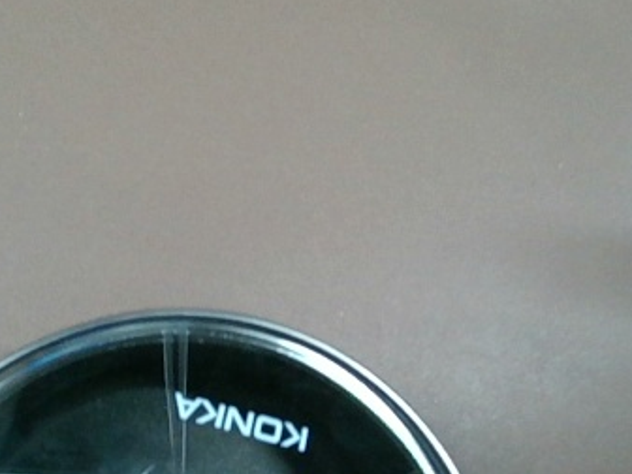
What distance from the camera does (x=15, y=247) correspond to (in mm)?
273

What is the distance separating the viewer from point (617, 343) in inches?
12.43

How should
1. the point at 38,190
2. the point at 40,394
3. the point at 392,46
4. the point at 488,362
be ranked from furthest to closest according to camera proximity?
the point at 392,46 → the point at 488,362 → the point at 38,190 → the point at 40,394

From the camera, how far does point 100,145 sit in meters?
0.29

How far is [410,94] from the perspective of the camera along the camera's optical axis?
1.071ft

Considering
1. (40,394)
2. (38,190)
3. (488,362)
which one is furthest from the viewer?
(488,362)

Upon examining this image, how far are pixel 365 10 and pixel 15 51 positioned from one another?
148 millimetres

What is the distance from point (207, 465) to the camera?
20.3 cm

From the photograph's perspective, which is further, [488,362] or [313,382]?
[488,362]

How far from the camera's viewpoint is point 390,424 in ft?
0.65

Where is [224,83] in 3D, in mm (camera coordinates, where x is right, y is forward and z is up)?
(-38, 309, 62)

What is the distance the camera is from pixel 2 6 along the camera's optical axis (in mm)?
298

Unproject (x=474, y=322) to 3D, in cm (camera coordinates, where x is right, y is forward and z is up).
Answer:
(6.5, 30.4, -3.6)

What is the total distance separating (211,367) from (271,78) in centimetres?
15.4

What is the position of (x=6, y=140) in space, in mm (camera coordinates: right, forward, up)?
(-121, 283, 38)

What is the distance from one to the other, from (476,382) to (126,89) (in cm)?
18.5

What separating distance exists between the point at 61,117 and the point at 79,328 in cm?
12.9

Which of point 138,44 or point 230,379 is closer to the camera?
point 230,379

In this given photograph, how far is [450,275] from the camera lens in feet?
1.01

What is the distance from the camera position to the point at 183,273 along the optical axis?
284mm

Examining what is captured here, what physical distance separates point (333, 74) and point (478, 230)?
0.09m

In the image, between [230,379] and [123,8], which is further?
[123,8]

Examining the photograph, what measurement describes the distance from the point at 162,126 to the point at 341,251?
0.09 metres
